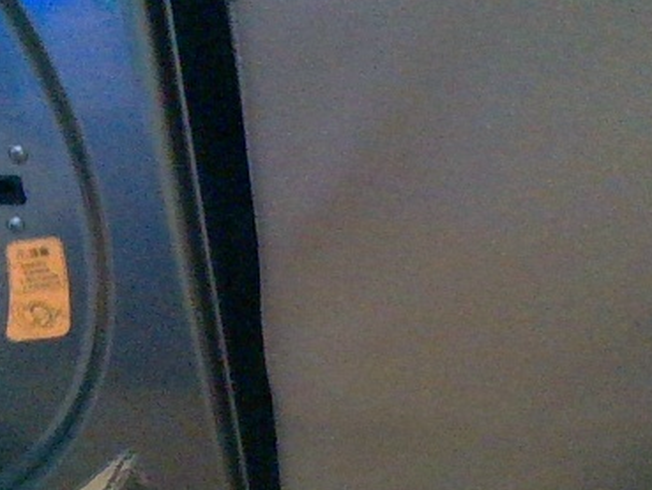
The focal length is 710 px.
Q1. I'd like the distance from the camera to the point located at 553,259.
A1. around 12.3 inches

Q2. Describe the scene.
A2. A dark, shiny metallic-looking panel with a curved groove stands on the left, with two round studs and an orange label on it. A plain grey-brown surface fills most of the right side, with a dark gap between the two. The picture is dim and grainy.

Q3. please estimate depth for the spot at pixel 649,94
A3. around 10.9 inches

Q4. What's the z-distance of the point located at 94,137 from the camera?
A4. around 11.9 inches

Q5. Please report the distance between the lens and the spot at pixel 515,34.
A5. around 10.8 inches

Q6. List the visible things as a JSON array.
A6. ["dark metallic-looking panel", "curved groove", "orange label", "two round studs", "small dark slot", "plain grey-brown surface", "dark gap", "pale pointed object"]

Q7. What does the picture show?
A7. A grainy close-up of a shiny dark panel with an orange label, beside a large plain grey-brown surface.

